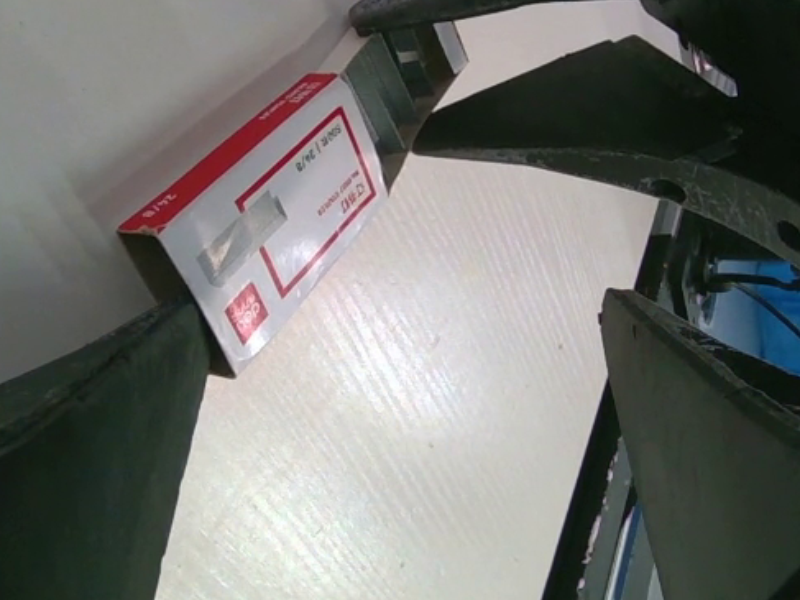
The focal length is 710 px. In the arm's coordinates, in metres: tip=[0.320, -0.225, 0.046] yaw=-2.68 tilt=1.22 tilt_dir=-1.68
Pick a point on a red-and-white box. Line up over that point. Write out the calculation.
Red-and-white box: at (257, 219)
Going straight down, the gripper lands at: (297, 301)
Offset right in the image ≈ -0.013 m
Offset up in the image ≈ 0.018 m
Image right, in the arm's axes = (cos(yaw), sin(yaw)) = (cos(-2.68), sin(-2.68)) = (-0.895, -0.445)
Image up, in the arm's axes = (-sin(yaw), cos(yaw)) = (0.445, -0.895)
Move = offset right * image right + offset up * image up = -0.013 * (-0.895, -0.445) + 0.018 * (0.445, -0.895) = (0.020, -0.010) m
New position = tip + move = (0.320, -0.225) + (0.020, -0.010) = (0.340, -0.235) m
Distance to move = sqrt(0.020^2 + (-0.010)^2) = 0.022 m
Already lined up (within 0.02 m)? 0.022 >= 0.02, so no
